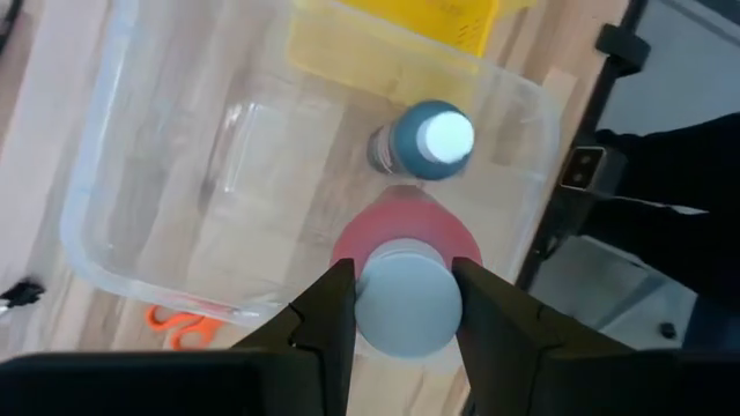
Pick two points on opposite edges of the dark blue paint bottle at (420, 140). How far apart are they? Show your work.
True size: about 4.5 cm
Edge pixels: (420, 102), (420, 178)
Size in pixels = 178 - 102 = 76 px
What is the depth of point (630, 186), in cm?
34.6
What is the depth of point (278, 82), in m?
0.34
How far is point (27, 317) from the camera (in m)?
0.34
